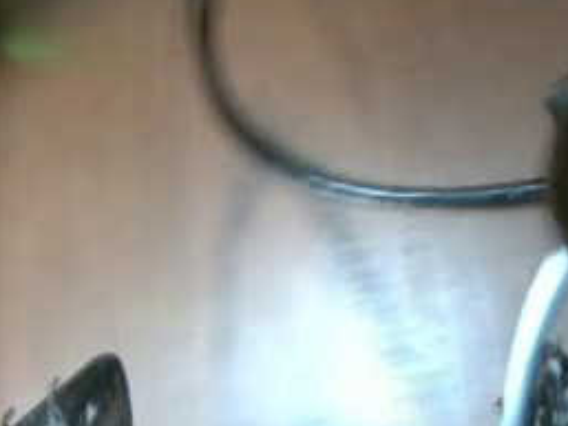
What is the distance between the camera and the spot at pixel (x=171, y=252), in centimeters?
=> 25.3cm
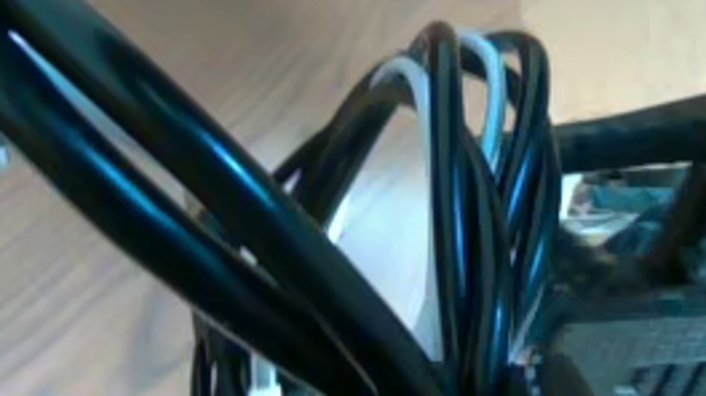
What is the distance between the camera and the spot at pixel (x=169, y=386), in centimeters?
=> 44.4cm
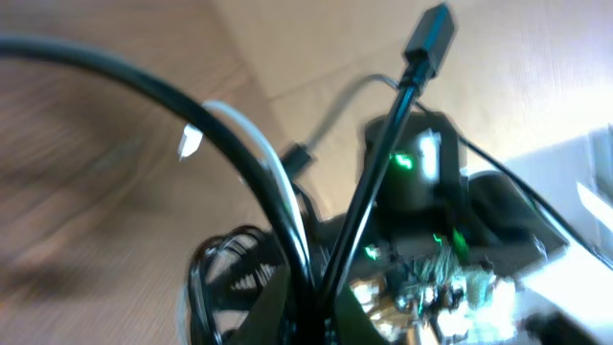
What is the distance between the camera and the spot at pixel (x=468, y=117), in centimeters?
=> 78.2cm
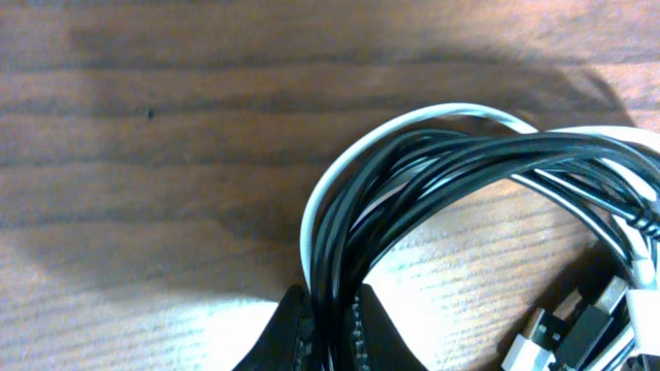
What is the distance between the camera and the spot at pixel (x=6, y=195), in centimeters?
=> 7.7cm
